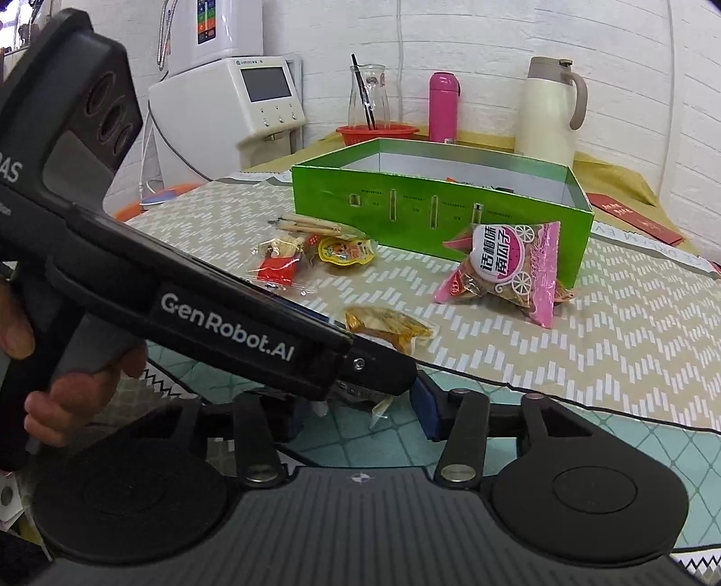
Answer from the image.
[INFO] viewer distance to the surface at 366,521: 1.7 inches
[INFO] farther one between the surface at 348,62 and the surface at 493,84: the surface at 348,62
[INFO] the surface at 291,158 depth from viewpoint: 27.7 inches
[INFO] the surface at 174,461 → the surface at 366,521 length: 1.5 inches
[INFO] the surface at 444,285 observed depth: 9.1 inches
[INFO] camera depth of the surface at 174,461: 2.1 inches
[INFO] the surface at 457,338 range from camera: 8.0 inches
